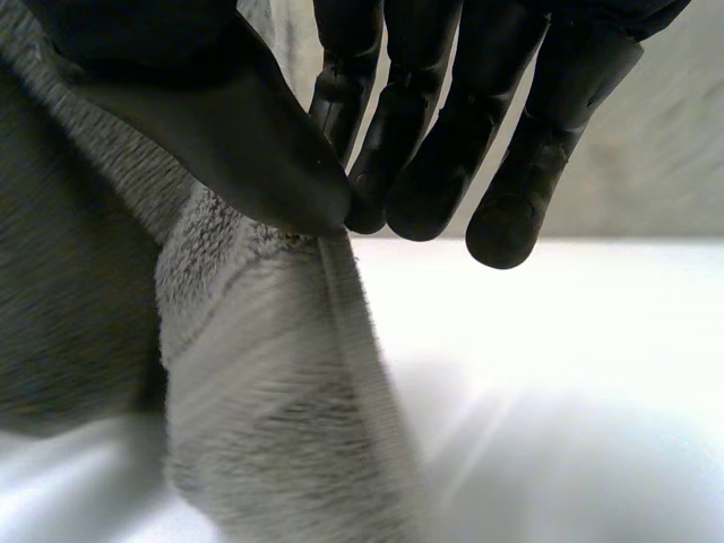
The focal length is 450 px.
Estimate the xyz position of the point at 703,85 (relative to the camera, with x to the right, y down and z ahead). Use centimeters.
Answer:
(37.2, -19.7, 47.7)

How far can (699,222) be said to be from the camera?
515mm

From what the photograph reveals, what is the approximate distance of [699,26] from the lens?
0.464 metres

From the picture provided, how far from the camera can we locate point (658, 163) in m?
0.521

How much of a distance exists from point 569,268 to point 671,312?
14.9 cm

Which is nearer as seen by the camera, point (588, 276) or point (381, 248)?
point (588, 276)

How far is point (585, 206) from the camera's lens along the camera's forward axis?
0.583 m

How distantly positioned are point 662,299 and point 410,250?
0.351m

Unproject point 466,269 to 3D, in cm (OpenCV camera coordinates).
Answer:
(13.0, 0.2, 53.4)

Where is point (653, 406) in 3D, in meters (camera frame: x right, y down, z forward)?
(0.163, 0.077, 0.244)

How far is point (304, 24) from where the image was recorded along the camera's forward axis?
2.488 feet

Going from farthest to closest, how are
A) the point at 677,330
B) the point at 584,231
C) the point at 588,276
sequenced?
the point at 584,231
the point at 588,276
the point at 677,330

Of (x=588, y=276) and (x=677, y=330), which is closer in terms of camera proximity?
(x=677, y=330)

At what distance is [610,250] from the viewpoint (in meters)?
0.527

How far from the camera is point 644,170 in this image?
0.532 m

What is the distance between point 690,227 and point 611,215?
0.085 m

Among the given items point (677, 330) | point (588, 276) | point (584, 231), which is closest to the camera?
point (677, 330)

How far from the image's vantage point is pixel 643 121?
51.8 cm

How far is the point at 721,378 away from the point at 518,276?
0.241 metres

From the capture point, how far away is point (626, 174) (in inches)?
21.42

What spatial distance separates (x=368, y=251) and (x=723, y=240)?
445 millimetres

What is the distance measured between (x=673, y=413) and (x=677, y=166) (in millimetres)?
393

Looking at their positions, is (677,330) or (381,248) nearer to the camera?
(677,330)
